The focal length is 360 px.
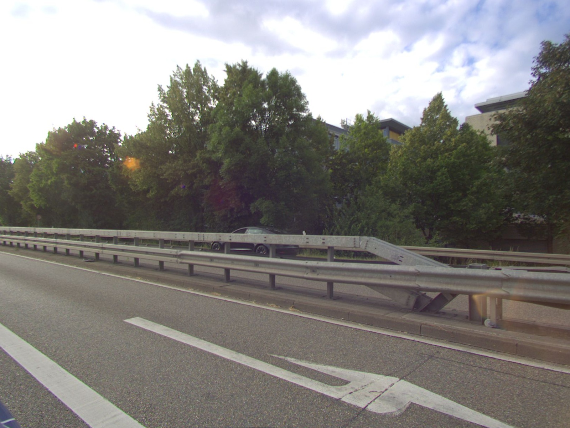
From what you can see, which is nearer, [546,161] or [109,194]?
[546,161]

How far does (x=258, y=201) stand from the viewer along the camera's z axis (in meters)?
25.3

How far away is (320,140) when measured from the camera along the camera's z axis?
24.3 m

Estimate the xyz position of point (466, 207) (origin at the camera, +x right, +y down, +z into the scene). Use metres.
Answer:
(11.06, -0.42, 22.60)

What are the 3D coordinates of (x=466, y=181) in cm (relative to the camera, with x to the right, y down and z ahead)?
(1159, -204, 2360)

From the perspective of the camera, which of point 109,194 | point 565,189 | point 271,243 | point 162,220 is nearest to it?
point 271,243

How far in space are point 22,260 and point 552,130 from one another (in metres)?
20.3

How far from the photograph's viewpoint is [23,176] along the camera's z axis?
4903cm

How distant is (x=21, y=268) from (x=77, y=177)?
29906mm

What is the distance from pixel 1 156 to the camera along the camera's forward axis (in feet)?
192

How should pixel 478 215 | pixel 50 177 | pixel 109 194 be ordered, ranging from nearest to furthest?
pixel 478 215, pixel 109 194, pixel 50 177

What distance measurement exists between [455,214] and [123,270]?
2130cm

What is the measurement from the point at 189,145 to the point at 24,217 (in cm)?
4154

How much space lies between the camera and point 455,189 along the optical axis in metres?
24.3

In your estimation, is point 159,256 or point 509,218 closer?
point 159,256

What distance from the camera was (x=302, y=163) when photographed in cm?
2262

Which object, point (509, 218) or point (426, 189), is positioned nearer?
point (426, 189)

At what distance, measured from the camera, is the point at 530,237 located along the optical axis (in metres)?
28.9

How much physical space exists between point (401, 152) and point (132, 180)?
2176 centimetres

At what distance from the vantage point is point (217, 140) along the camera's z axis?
818 inches

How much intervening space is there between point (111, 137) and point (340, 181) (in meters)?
27.5

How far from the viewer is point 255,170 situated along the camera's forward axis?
21.0 metres

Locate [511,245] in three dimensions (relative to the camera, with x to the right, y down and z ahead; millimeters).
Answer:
(19623, 2620, 32373)
